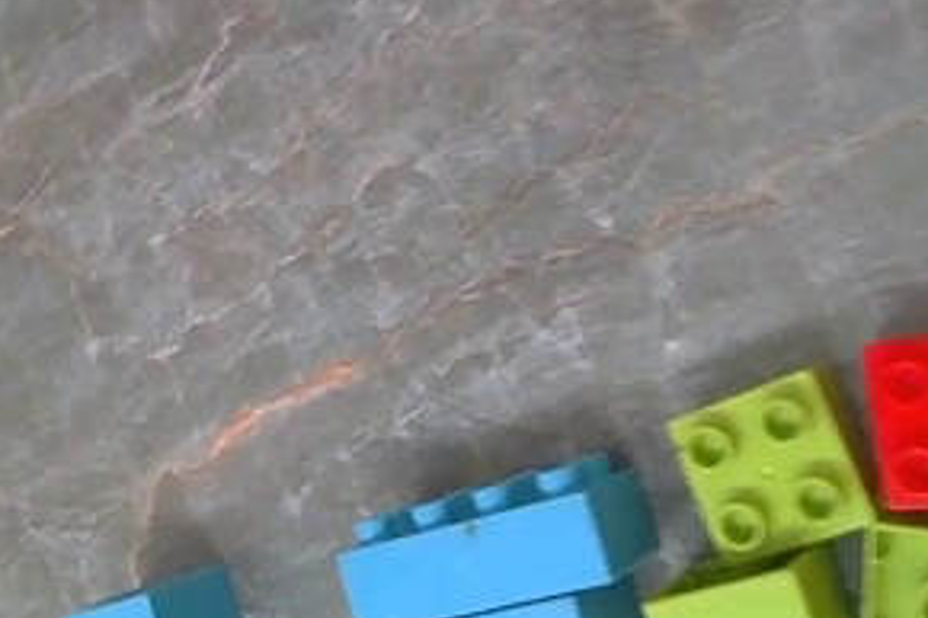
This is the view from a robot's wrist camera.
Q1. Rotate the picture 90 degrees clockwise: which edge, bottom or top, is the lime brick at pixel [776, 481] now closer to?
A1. Bottom

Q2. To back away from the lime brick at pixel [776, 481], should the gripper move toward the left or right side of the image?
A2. Left

